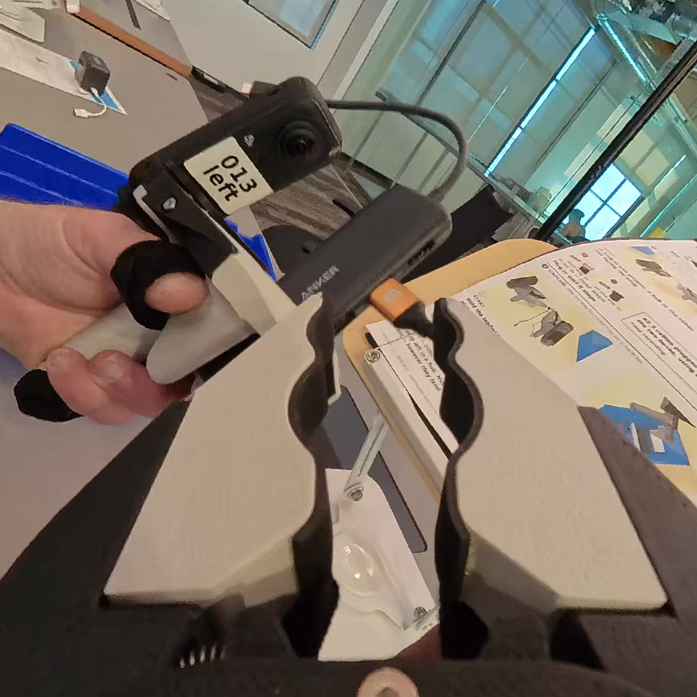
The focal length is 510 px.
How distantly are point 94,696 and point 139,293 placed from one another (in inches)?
6.44

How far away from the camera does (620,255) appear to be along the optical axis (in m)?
0.49

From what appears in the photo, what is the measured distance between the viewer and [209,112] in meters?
4.13

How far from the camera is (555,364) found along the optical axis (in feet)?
1.34

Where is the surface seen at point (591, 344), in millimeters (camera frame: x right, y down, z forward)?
(206, -3, 413)

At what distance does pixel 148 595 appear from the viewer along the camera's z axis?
6.5 cm

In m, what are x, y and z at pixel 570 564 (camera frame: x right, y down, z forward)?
(0.030, 0.028, 0.065)

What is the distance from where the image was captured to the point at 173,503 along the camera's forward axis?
0.08 meters

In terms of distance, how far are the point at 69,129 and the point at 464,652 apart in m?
1.06

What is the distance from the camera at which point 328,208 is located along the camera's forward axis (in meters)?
4.10

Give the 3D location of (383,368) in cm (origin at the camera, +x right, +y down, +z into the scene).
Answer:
(3.1, 1.6, 40.5)

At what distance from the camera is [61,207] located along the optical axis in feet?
0.79

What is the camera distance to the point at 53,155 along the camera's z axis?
0.58 m

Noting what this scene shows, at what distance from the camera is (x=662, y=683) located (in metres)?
0.05
